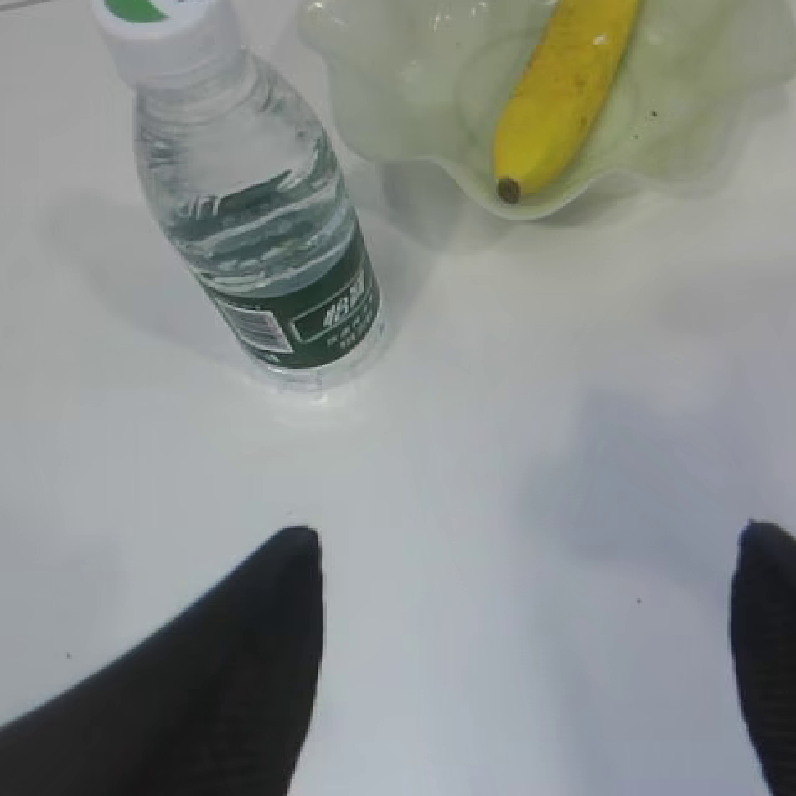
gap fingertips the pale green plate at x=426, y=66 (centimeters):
35.3
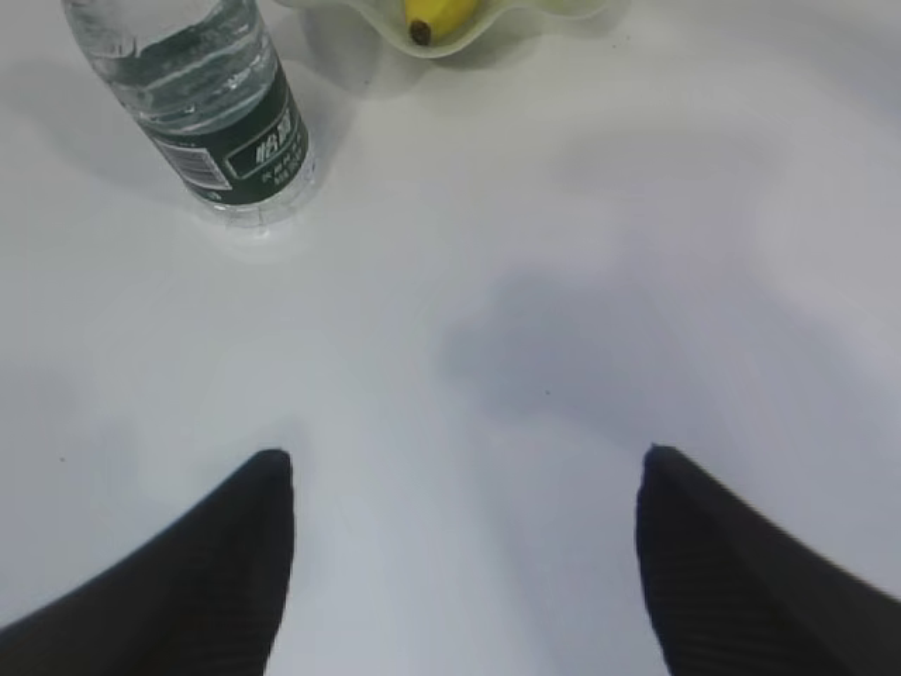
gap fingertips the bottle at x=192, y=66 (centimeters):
17.4
